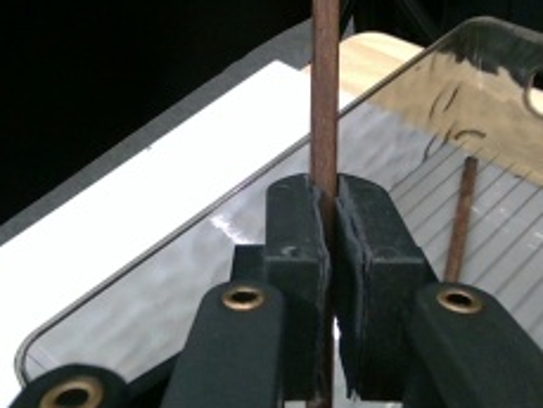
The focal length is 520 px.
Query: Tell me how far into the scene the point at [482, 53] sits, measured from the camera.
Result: About 268 mm
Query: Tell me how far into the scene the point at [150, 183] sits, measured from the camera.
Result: About 335 mm
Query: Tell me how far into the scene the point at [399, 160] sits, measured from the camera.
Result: About 287 mm
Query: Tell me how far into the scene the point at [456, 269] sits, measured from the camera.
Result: About 244 mm
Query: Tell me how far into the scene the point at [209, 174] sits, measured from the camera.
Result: About 331 mm
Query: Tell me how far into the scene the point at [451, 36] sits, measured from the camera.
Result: About 254 mm
